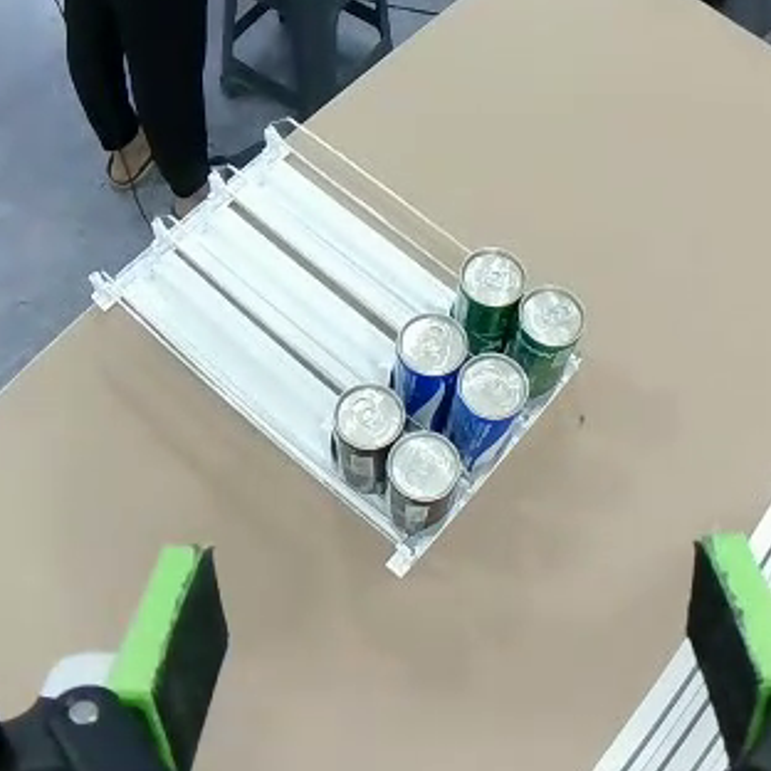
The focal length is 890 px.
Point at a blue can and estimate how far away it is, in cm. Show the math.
Pixel: (431, 352)
Edges: (397, 360), (456, 378)
Span in the image = sqrt((456 - 397)^2 + (378 - 360)^2) = 62 px
Physical span: about 4.5 cm
Depth = focal length * physical span / span in the image = 890 * 4.5 / 62 = 64.6 cm
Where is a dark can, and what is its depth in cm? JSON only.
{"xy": [369, 413], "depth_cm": 63.2}
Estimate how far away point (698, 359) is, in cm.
82.6
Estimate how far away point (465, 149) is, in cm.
91.4
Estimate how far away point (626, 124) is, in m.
0.957
